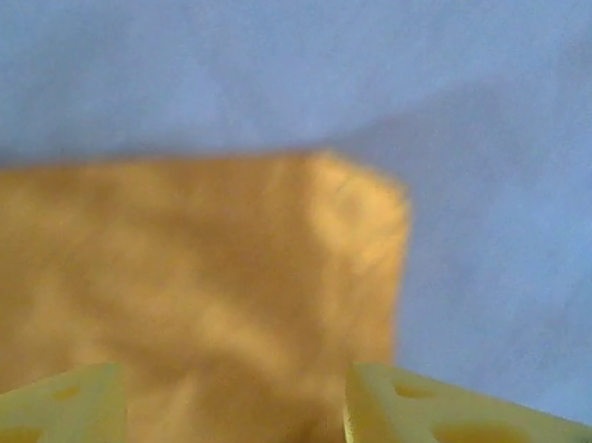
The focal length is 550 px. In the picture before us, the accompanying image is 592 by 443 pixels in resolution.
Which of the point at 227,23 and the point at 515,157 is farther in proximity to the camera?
the point at 515,157

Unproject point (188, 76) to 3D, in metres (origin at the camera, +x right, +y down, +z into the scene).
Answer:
(-0.027, -0.037, 0.135)

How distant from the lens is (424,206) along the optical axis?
6.86 inches

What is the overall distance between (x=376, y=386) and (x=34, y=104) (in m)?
0.10

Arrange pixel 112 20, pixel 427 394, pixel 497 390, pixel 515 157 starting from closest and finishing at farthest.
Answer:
1. pixel 427 394
2. pixel 112 20
3. pixel 515 157
4. pixel 497 390

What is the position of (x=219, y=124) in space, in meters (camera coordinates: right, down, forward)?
(-0.020, -0.026, 0.142)

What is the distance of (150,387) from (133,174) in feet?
0.20

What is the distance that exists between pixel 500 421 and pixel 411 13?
0.12 metres

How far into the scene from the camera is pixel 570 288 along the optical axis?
0.684 feet

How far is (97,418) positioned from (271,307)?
89mm

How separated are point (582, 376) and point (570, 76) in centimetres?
11.5

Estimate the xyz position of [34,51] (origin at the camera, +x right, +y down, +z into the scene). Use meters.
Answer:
(-0.061, -0.040, 0.120)

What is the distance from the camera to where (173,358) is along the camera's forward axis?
156 millimetres

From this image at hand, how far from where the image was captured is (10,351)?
0.451ft

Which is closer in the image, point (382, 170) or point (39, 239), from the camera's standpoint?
point (39, 239)

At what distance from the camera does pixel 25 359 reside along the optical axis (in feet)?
0.46

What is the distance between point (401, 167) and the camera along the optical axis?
0.17m

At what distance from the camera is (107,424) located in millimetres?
82

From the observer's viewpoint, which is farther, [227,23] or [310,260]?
[310,260]

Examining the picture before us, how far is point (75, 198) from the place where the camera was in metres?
0.13

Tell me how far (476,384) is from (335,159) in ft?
0.33

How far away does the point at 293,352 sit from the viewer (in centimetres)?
17.1

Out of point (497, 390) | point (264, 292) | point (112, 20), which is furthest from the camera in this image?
point (497, 390)
